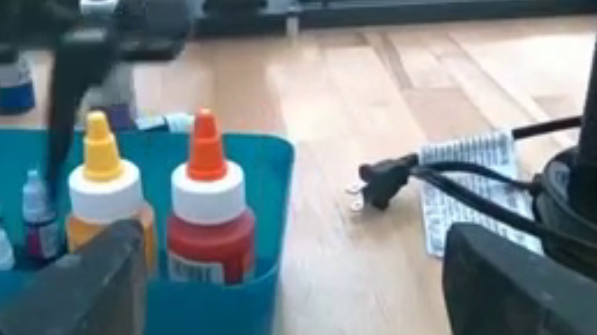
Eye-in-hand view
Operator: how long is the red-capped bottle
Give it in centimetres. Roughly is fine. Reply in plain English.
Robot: Maybe 6 cm.
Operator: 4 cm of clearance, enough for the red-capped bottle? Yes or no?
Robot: yes
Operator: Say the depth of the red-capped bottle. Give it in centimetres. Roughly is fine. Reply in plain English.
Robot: The camera is 27 cm from the red-capped bottle.
